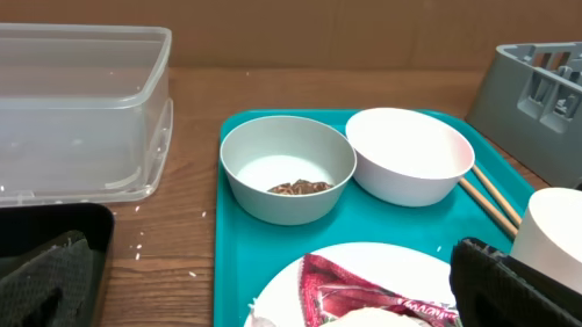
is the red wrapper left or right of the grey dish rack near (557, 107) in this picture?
left
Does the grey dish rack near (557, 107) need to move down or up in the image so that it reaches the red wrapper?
down
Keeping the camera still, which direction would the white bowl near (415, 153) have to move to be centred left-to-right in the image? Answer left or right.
left
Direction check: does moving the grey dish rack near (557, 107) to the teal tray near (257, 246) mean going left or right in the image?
left
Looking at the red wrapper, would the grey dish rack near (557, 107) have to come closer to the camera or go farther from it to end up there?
closer
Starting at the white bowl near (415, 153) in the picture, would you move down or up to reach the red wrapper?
down
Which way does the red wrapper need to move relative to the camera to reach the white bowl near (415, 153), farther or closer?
farther
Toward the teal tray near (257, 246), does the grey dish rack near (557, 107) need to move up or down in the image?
down
